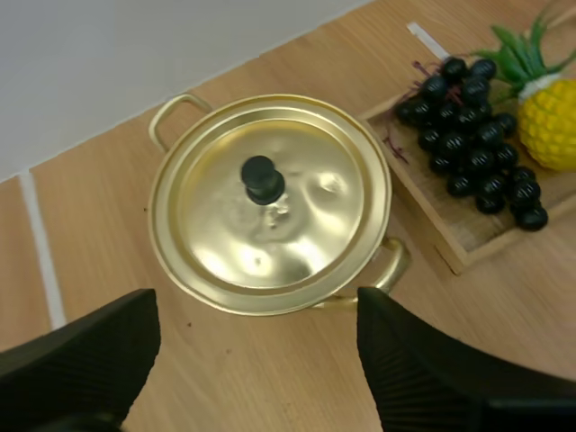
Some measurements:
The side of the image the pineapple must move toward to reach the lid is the left.
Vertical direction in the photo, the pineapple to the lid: down.
